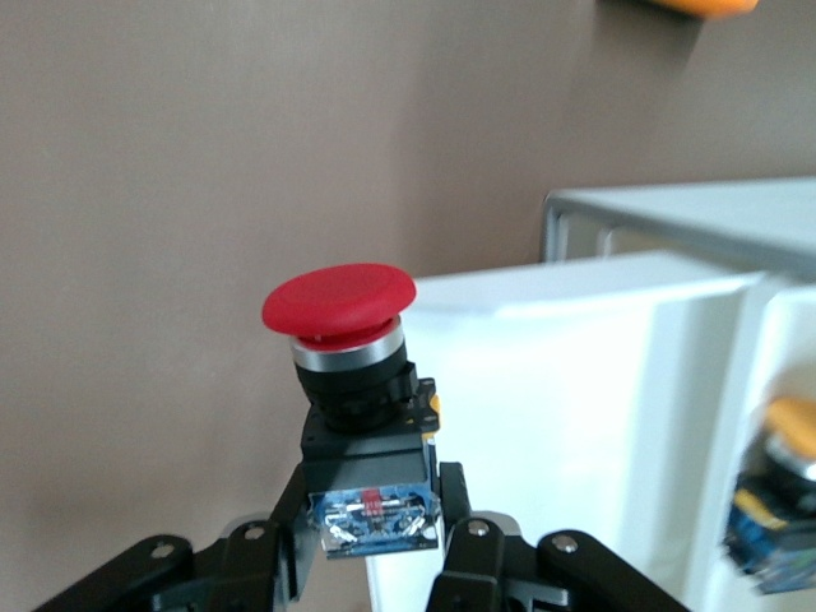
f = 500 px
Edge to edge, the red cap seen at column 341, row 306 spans 38 millimetres.
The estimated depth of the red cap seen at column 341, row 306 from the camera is 118 millimetres.
